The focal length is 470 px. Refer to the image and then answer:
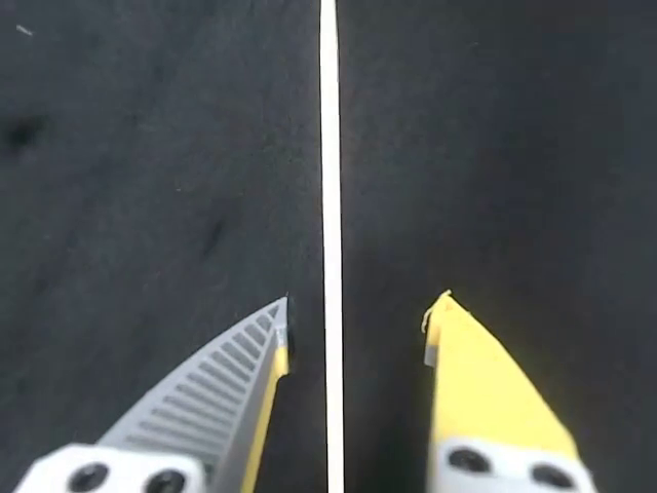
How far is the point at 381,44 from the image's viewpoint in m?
0.160

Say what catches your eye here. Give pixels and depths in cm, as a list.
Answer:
- loose chopstick [329, 155]: 15.9 cm

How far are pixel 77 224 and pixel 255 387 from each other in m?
0.086

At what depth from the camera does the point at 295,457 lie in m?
0.164

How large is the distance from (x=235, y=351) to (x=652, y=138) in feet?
0.591

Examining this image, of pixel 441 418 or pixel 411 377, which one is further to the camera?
pixel 411 377

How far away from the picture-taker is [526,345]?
0.587 feet

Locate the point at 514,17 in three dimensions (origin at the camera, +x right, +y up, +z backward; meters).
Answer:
(0.071, 0.080, -0.168)

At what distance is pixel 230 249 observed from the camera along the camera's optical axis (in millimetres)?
155

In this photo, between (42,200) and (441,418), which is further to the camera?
(42,200)

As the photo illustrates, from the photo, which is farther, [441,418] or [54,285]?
[54,285]

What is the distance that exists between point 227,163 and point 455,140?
8.1cm

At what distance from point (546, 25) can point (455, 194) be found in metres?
0.070

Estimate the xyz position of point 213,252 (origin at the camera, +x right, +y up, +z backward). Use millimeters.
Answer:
(-34, -4, -154)

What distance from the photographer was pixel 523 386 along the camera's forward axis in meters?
0.094

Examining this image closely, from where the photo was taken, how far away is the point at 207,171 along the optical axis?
0.152 metres

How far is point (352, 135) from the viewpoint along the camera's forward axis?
0.160m

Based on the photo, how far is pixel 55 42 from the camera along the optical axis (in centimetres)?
14.1
